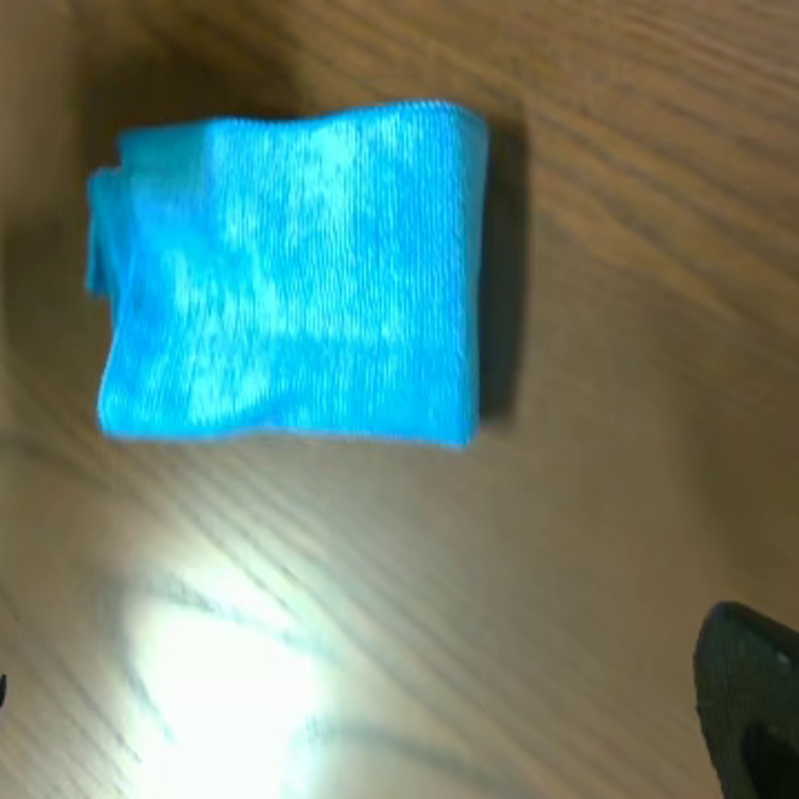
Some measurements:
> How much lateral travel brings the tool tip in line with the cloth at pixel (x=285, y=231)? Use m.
left 0.019 m
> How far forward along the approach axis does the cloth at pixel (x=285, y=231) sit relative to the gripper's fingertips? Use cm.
approx. 18.7 cm
